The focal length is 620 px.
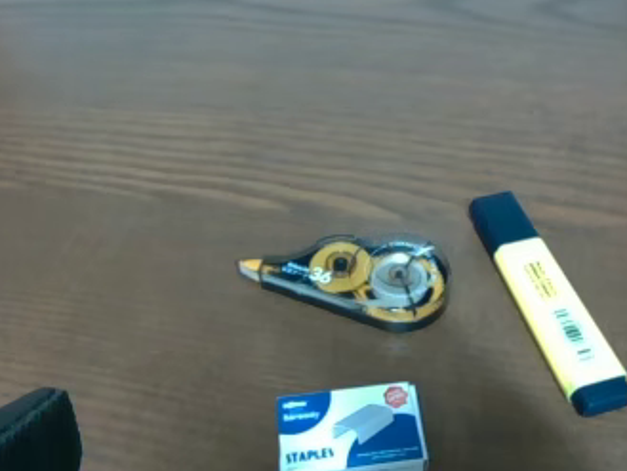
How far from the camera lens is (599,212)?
1.023 feet

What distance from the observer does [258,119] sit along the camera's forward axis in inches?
15.45

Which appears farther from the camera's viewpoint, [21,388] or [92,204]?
[92,204]

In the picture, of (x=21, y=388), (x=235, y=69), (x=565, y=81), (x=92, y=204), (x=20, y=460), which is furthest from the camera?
(x=235, y=69)

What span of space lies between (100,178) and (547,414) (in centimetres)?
26.9

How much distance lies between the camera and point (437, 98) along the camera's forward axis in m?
0.395

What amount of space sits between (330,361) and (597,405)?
107mm

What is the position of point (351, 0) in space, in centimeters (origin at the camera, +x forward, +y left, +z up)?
(50.0, -3.2, 19.3)

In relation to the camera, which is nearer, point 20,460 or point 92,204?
point 20,460

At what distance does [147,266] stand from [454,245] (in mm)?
152

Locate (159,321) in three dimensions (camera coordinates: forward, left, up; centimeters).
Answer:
(28.9, 6.9, -3.9)

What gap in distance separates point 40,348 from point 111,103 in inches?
7.55

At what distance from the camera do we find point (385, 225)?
0.318 m

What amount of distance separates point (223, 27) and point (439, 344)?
1.068 ft

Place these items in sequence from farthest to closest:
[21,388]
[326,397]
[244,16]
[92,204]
1. [244,16]
2. [92,204]
3. [21,388]
4. [326,397]

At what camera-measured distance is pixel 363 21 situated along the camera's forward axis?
472mm

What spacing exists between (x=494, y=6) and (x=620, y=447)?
362mm

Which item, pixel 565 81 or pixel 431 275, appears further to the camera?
pixel 565 81

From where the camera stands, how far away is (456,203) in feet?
1.066

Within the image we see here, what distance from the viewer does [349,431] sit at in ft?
0.745

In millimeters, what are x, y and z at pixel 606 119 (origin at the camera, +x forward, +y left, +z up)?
(365, -181, 71)

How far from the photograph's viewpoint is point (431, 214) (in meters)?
0.321

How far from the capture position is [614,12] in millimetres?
457
